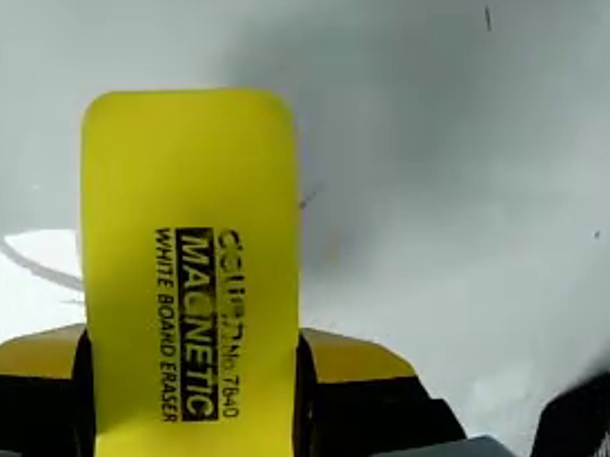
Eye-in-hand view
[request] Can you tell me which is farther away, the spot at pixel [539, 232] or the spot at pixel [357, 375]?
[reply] the spot at pixel [539, 232]
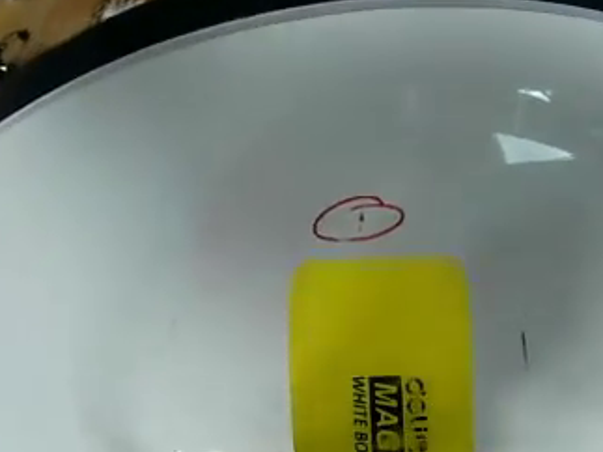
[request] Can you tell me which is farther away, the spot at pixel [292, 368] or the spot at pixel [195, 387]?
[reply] the spot at pixel [195, 387]
